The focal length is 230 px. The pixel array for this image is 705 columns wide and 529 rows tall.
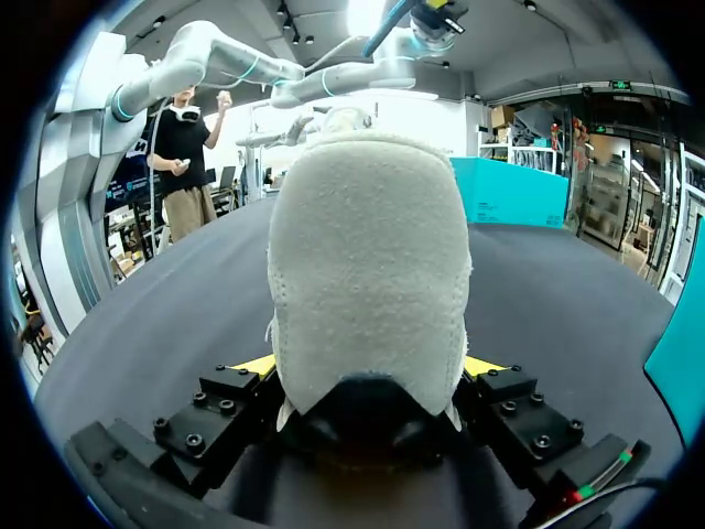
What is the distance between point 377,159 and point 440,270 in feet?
0.11

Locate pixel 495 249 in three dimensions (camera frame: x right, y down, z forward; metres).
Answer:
(0.185, -0.032, 0.306)

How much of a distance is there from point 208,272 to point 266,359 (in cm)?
23.1

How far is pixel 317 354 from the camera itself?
0.06m

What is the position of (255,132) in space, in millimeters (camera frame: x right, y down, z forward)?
(-984, -1185, 1548)

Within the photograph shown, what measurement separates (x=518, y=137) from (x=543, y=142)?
0.66 meters

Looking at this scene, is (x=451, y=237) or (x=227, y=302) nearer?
(x=451, y=237)

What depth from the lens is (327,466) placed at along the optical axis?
47 mm

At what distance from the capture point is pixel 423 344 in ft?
0.20

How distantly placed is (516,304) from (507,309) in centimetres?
1.4

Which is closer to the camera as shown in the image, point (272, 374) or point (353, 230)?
point (353, 230)

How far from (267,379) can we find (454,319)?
0.07 meters

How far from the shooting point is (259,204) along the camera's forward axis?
736mm

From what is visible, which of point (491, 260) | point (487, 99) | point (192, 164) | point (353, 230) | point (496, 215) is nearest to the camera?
point (353, 230)

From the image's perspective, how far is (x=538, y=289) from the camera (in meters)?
0.20

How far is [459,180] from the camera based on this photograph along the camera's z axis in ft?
1.48

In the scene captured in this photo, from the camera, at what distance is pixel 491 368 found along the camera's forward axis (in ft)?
0.28

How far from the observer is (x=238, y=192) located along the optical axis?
7.207 ft

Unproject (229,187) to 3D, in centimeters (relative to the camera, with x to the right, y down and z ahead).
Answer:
(-142.9, -84.8, 194.0)

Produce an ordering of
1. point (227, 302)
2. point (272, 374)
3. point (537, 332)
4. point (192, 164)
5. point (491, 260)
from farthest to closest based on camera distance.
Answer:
point (192, 164) > point (491, 260) > point (227, 302) > point (537, 332) > point (272, 374)

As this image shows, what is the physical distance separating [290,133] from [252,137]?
1.293ft

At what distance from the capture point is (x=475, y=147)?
4.22 metres

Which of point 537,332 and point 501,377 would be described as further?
point 537,332
